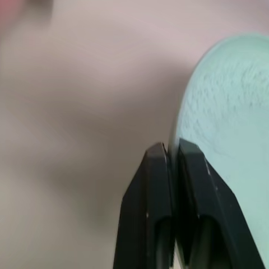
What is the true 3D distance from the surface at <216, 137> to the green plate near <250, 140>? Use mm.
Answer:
approx. 32 mm
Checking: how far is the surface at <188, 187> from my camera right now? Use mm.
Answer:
approx. 67 mm
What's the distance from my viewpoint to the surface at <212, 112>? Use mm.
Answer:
approx. 132 mm
